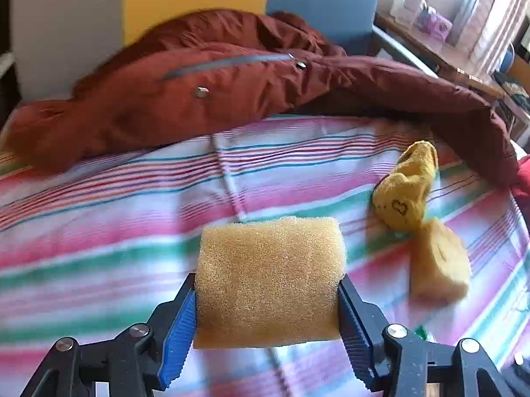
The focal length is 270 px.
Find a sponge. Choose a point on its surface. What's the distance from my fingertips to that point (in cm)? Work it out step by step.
Where the fingertips would meet: pixel (266, 277), depth ≈ 13.1 cm
Sponge: pixel (266, 279), depth ≈ 10.8 cm
Forward = object depth - fingertip depth = 10.8 - 13.1 = -2.3 cm
Right of the fingertips ≈ 0.0 cm
Down from the fingertips ≈ -0.5 cm
Distance = √(forward² + right² + down²) = √((-2.3)² + 0.0² + (-0.5)²) = 2.4 cm
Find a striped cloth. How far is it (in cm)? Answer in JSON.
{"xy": [134, 218], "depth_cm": 18.5}
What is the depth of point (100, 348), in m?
0.066
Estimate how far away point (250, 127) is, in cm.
25.8
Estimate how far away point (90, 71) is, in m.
0.542
